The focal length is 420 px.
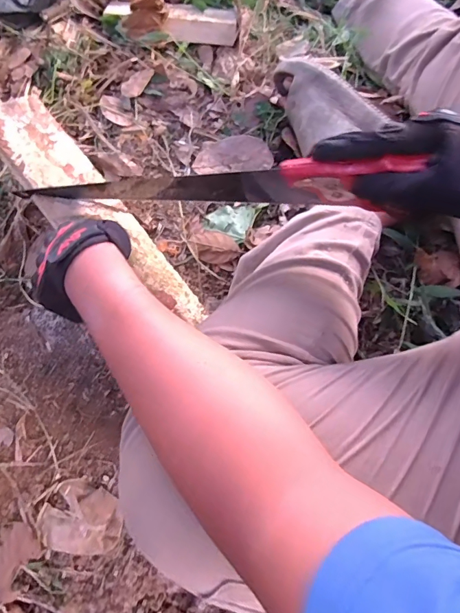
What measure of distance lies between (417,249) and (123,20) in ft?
1.990

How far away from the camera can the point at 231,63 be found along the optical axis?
2.195ft

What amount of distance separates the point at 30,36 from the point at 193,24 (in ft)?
0.930

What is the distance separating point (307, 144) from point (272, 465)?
44.9cm

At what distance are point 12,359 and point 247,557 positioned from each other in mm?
378

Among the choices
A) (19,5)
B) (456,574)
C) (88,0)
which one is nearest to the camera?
(456,574)

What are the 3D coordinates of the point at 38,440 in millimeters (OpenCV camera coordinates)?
(-234, 159, 511)

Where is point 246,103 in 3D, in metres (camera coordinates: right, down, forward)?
(0.024, -0.315, 0.622)

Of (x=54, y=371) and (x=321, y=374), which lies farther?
(x=54, y=371)

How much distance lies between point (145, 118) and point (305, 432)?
54.5 cm

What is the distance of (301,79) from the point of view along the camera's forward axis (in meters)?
0.577

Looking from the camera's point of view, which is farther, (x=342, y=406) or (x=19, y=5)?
(x=19, y=5)

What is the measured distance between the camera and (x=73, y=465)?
1.687ft

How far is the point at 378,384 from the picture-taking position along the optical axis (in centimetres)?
39.9

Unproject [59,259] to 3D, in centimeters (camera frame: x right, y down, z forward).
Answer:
(-14.3, -4.0, 33.5)

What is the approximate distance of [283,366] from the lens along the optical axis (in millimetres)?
389

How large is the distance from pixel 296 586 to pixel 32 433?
37.7 centimetres

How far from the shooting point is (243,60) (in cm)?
66.3

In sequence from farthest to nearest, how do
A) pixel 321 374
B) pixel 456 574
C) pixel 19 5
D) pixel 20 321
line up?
pixel 19 5, pixel 20 321, pixel 321 374, pixel 456 574

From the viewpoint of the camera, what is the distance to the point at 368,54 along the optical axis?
27.43 inches

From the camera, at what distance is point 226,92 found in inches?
25.57

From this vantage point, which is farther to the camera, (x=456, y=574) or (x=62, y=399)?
(x=62, y=399)

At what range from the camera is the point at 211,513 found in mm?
286
